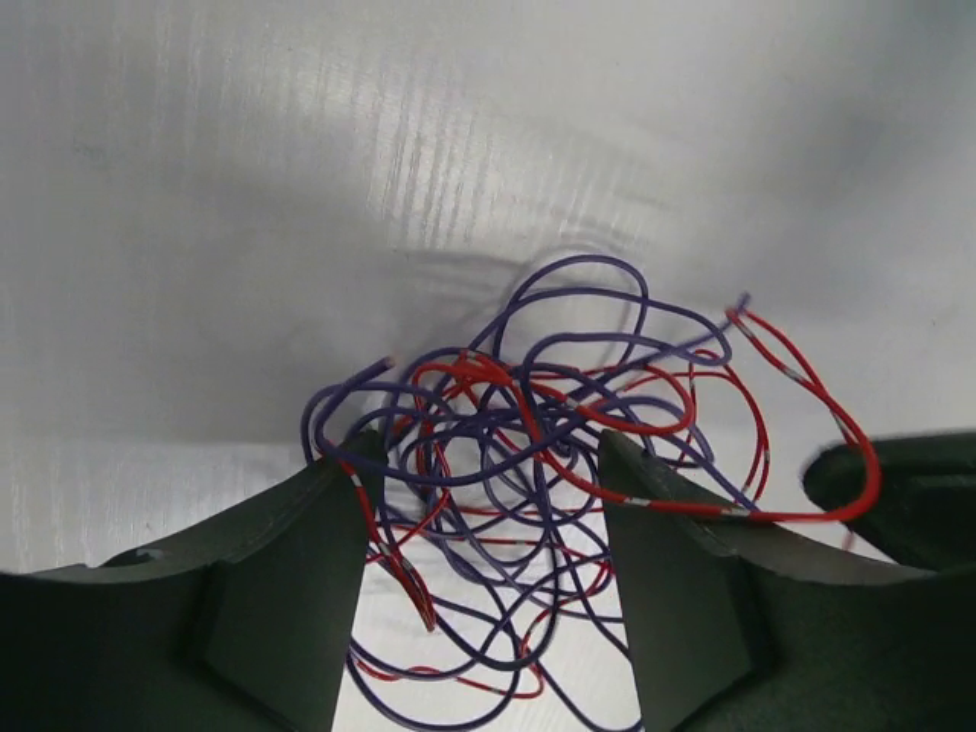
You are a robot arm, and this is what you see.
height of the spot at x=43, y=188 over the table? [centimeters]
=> It's 0.0 centimetres up.
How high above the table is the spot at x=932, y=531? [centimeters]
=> It's 8.0 centimetres up.
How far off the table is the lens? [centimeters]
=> The camera is at 13.0 centimetres.
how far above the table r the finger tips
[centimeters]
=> The tips are 1.5 centimetres up.
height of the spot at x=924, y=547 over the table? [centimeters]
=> Its height is 8.0 centimetres.
